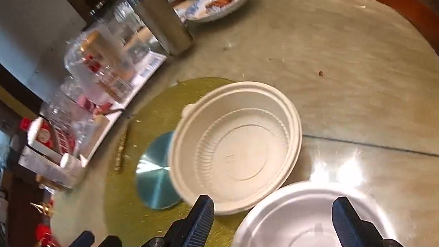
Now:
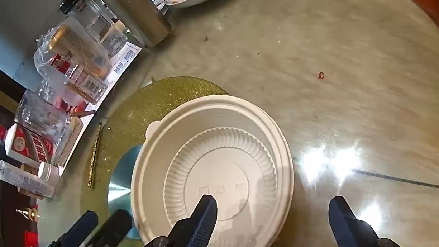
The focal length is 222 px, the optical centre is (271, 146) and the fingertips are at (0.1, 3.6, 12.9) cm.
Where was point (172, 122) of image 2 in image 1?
[205, 104]
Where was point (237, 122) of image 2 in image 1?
[260, 103]
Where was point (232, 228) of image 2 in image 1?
[252, 184]
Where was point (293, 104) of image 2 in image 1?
[299, 95]
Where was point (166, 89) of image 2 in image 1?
[193, 86]
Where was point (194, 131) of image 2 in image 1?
[222, 112]
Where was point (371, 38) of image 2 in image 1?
[361, 43]
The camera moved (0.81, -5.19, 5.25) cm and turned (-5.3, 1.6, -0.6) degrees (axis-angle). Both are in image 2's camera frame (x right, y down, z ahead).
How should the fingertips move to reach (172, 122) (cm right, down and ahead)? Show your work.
Match in image 1: (205, 104)
Lens distortion: small
Without the rotation = (205, 104) rotated by (5.3, -1.6, 0.6) degrees = (197, 81)
Disparity in y = 81 - 122 = -41 px
Pixels from centre = 81 - 146 = -65 px
Depth = (focal length * move down - pixels from centre * move ahead) / disparity = (222 * (-5.19) - (-65) * 5.25) / (-41) = (-1152.18 - (-341.25)) / (-41) = -810.93 / (-41) = 19.8 cm
Right of the camera ≈ -9.5 cm
Down from the camera ≈ -2.4 cm
From the fingertips = (right, down, depth) - fingertips = (-9.5, -2.4, 19.8) - (0.1, 3.6, 12.9) = (-9.6, -6.0, 6.9) cm
If I closed now, would that point be between the fingertips? no
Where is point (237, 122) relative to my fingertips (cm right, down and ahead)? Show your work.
Match in image 1: (260, 103)
Lens distortion: small
Without the rotation = (260, 103) rotated by (5.3, -1.6, 0.6) degrees = (254, 81)
Disparity in y = 81 - 122 = -41 px
Pixels from centre = 81 - 146 = -65 px
Depth = (focal length * move down - pixels from centre * move ahead) / disparity = (222 * (-5.19) - (-65) * 5.25) / (-41) = (-1152.18 - (-341.25)) / (-41) = -810.93 / (-41) = 19.8 cm
Right of the camera = (x - centre x) * depth / focal length = (237 - 271) * 19.8 / 222 = -3.0 cm
Down from the camera = (y - centre y) * depth / focal length = (122 - 146) * 19.8 / 222 = -2.1 cm
From the fingertips = (right, down, depth) - fingertips = (-3.0, -2.1, 19.8) - (0.1, 3.6, 12.9) = (-3.1, -5.7, 6.9) cm
If I closed now, would that point be between the fingertips? no
